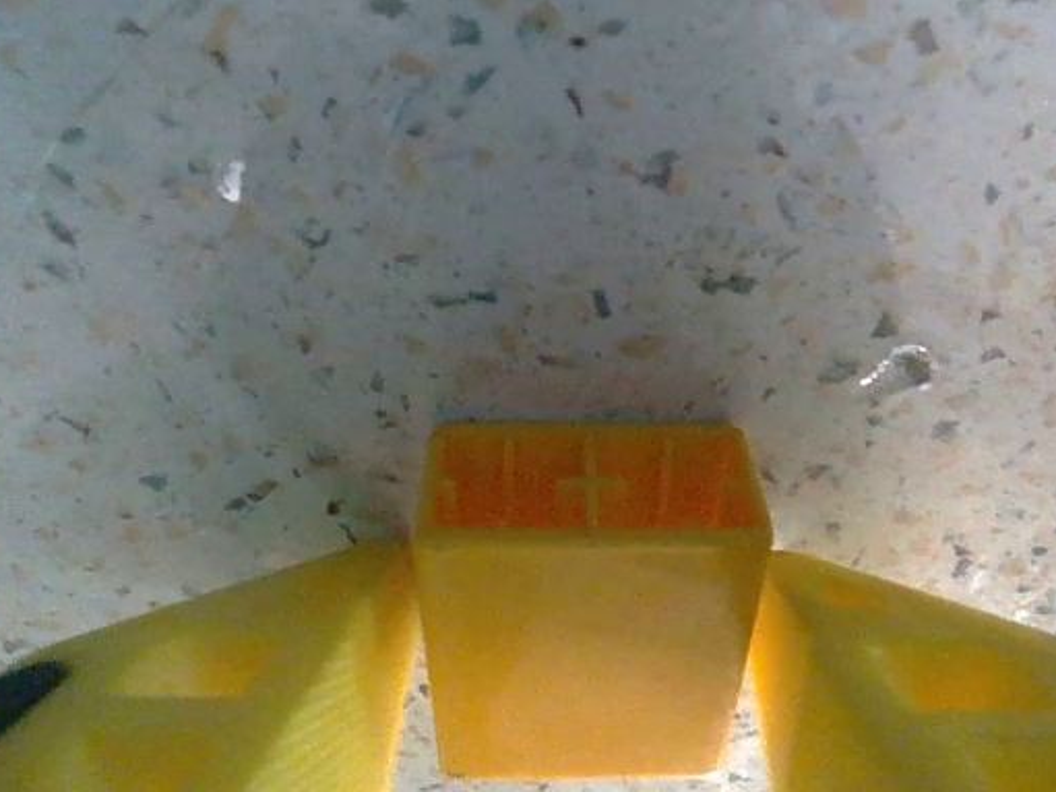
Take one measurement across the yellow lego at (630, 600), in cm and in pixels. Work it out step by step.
Real size ≈ 3.0 cm
Edges: (420, 600), (757, 600)
Apparent size = 757 - 420 = 337 px
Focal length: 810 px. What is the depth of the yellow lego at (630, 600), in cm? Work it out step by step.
Depth = focal length × real size / apparent size = 810 × 3.0 / 337 = 7.2 cm
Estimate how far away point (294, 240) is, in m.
0.071
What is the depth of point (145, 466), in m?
0.084
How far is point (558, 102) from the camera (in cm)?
6.5
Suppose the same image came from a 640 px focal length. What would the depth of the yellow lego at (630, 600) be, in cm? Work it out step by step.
Depth = focal length × real size / apparent size = 640 × 3.0 / 337 = 5.7 cm
